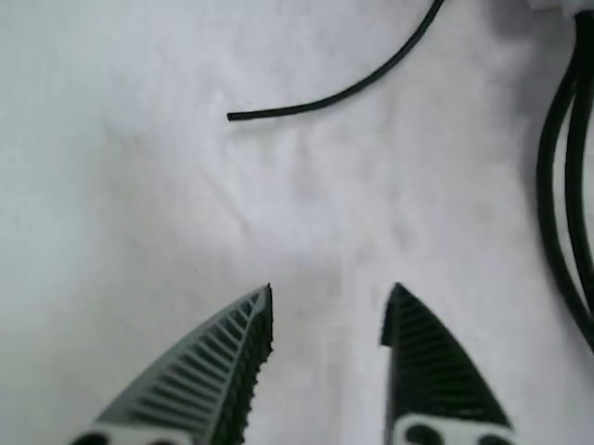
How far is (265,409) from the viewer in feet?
0.47

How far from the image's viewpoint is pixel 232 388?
0.09m

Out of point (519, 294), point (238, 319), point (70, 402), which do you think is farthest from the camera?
point (70, 402)

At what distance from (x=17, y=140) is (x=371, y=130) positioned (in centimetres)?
13.9

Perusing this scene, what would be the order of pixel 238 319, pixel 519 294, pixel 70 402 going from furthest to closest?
pixel 70 402, pixel 519 294, pixel 238 319

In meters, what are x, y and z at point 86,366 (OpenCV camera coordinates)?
(-0.075, 0.056, 0.158)

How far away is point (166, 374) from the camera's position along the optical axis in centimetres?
9.1

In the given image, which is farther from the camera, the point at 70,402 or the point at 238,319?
the point at 70,402

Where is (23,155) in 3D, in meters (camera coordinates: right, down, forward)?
(-0.105, -0.025, 0.168)

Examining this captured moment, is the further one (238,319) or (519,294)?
(519,294)

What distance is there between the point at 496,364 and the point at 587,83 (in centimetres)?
8.8

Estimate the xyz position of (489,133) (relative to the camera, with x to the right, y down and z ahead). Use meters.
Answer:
(0.063, -0.026, 0.133)

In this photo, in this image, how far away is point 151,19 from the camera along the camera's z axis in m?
0.16

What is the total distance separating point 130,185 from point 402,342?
112mm

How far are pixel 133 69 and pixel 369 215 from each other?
104mm

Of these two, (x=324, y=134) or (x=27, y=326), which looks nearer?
(x=324, y=134)

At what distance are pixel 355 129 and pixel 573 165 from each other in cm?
6.5

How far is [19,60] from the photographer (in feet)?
0.56

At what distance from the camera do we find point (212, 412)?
0.08 meters

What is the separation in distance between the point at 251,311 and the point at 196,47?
0.10 m

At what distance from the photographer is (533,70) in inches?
5.16

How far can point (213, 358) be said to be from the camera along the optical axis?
0.10 metres

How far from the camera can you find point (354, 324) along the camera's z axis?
0.14 m
